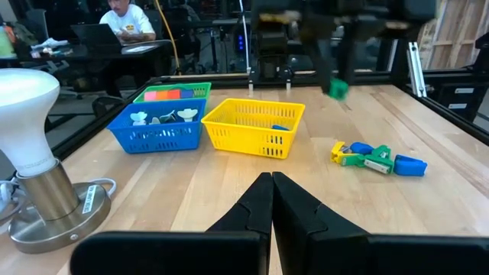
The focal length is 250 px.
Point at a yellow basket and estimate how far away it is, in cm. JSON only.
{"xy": [267, 140], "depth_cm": 36.8}
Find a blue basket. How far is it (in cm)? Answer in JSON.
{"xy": [173, 136], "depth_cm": 40.9}
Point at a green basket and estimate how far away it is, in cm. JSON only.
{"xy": [201, 88], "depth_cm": 58.7}
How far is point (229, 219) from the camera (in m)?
0.064
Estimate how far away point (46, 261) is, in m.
0.246
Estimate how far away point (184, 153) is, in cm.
42.1
